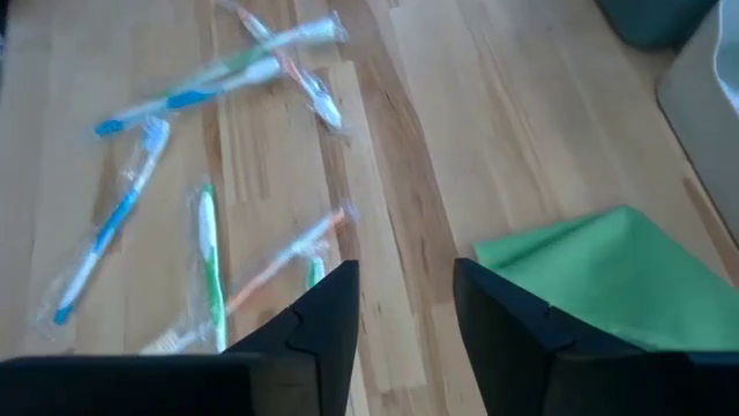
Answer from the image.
Question: How far does the camera sit from the spot at pixel (x=632, y=149) in centimetres?
Answer: 29.0 centimeters.

Question: The spot at pixel (x=603, y=216) and the spot at pixel (x=184, y=111): which of them is farther from the lens?
Answer: The spot at pixel (x=184, y=111).

Question: Quick check: how far is the spot at pixel (x=632, y=149) from the spot at pixel (x=603, y=216) in centimetres?
Answer: 6.6 centimeters.

Question: Farther one, the spot at pixel (x=180, y=141) or the spot at pixel (x=684, y=292)?
Answer: The spot at pixel (x=180, y=141).

Question: i need the depth for the spot at pixel (x=691, y=252)
(Unit: centimetres)
Answer: 26.2 centimeters.

